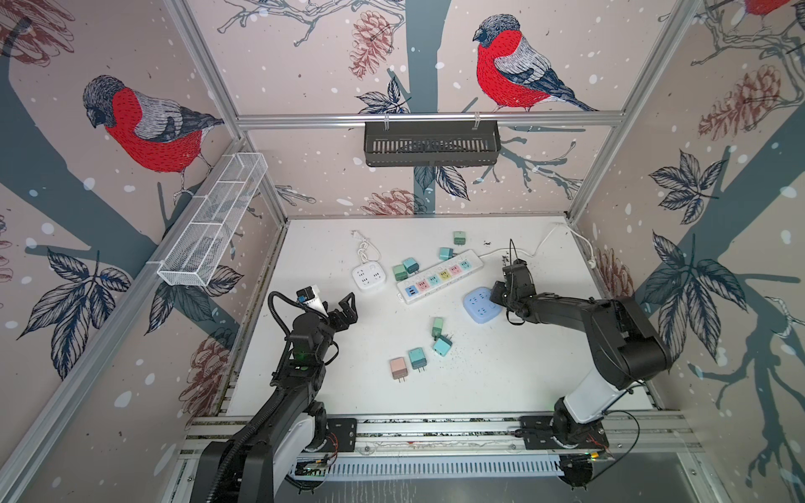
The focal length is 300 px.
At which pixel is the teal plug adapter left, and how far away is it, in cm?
(411, 266), 105.5 cm
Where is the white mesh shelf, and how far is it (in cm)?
(184, 265), 70.1 cm
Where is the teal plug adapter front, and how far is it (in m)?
(419, 361), 0.842 m
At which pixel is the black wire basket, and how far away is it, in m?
(397, 145), 1.079 m
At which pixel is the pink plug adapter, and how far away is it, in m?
(399, 369), 0.833 m
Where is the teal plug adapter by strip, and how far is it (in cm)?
(445, 253), 109.0 cm
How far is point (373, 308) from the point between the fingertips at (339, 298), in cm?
14.9
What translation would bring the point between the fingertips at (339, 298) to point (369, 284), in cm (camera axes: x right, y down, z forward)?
6.7, -2.0, 13.8
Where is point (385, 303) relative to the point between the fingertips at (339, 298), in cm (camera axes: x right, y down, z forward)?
11.9, 3.9, 12.1
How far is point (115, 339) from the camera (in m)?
0.545
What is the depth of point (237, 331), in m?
0.979
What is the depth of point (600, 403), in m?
0.561
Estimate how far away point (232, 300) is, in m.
0.966
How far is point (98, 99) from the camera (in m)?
0.564
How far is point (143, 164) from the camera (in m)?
0.653
